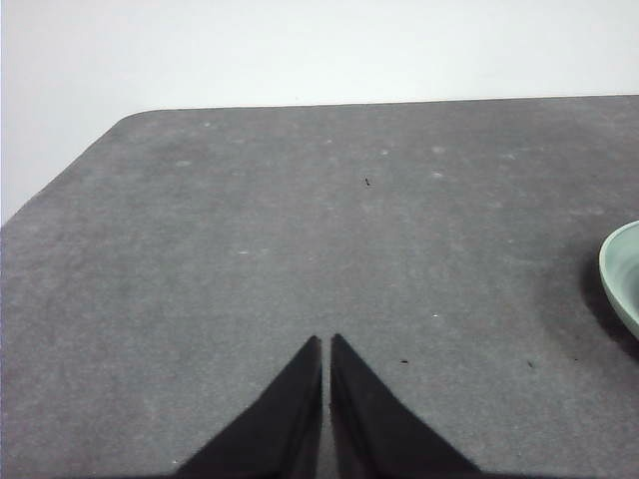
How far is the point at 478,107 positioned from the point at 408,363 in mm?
512

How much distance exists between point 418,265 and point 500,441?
14.7 centimetres

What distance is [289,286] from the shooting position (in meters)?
0.33

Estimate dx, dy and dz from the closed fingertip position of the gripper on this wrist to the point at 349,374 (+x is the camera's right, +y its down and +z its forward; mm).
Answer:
(4, -1, -26)

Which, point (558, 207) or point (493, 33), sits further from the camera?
point (493, 33)

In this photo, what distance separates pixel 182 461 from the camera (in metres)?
0.22

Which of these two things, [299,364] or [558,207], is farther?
[558,207]

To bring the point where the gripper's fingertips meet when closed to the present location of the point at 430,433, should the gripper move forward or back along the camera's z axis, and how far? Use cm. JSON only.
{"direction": "back", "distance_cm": 4.7}

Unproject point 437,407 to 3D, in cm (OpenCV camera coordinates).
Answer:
(5.9, 8.9, 24.2)

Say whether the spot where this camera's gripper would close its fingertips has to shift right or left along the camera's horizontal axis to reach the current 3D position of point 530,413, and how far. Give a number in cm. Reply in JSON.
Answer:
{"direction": "right", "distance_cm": 10.5}

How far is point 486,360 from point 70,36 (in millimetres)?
674

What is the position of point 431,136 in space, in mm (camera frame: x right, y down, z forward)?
(133, -132, 577)

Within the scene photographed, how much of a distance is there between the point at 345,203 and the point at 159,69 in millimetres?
402

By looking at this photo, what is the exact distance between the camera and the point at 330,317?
11.85 inches

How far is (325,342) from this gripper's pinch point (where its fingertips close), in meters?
0.16

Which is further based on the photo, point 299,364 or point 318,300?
point 318,300

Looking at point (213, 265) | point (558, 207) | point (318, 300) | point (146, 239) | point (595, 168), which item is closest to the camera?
point (318, 300)

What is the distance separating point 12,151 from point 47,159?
0.166 feet

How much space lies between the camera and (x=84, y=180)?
1.603ft

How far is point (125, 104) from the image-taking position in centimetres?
68.0

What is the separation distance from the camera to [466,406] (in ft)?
0.80

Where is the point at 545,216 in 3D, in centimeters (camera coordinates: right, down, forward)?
(19.5, -2.1, 40.6)

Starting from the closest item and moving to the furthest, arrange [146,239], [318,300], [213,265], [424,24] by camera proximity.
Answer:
[318,300] → [213,265] → [146,239] → [424,24]

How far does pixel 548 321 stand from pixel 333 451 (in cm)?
16.5

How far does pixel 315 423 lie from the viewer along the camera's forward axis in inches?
4.06

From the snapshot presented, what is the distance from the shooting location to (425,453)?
70mm

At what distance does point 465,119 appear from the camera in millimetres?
626
